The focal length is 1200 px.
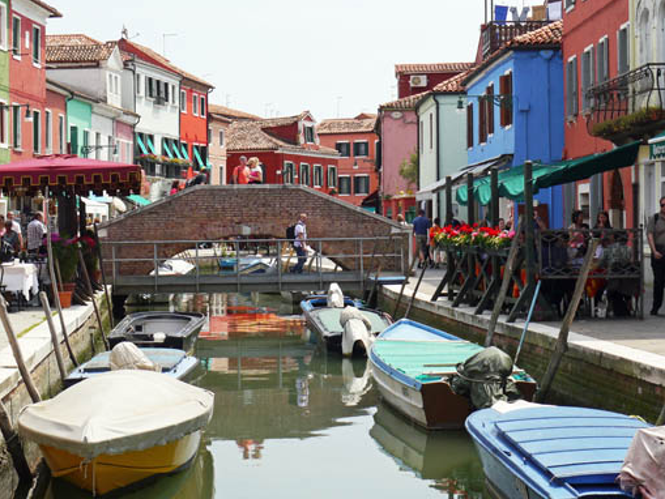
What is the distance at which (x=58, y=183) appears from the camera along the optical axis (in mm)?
19177

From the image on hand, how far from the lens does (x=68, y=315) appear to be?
16.9 m

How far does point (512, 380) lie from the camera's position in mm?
11174

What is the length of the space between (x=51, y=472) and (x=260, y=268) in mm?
17127

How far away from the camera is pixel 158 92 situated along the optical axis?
53.0 metres

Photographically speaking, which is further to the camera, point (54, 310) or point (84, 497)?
point (54, 310)

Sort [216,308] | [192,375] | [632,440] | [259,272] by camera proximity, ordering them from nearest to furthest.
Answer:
[632,440] < [192,375] < [259,272] < [216,308]

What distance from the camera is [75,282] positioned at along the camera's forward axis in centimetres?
1965

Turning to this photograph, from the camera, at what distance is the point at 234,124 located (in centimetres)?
7435

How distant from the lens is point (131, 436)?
891cm

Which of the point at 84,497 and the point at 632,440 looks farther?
the point at 84,497

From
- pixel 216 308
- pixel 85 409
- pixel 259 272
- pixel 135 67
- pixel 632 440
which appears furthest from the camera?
pixel 135 67

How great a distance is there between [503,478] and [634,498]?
140 centimetres

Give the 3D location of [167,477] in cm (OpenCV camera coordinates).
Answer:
(-135, 187, 993)

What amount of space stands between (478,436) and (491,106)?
24.2 m

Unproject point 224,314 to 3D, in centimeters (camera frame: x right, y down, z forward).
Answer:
(-253, 151, 2818)

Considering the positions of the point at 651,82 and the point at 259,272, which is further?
the point at 259,272

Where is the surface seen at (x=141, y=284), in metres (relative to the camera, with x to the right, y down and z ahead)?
(-3.64, 0.66, 23.05)

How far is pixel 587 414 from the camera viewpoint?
28.8 feet

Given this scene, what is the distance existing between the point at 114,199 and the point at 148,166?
56.8ft

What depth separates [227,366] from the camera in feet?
60.8

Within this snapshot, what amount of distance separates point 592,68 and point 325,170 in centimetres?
5195

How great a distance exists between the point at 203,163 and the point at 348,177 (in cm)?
2005
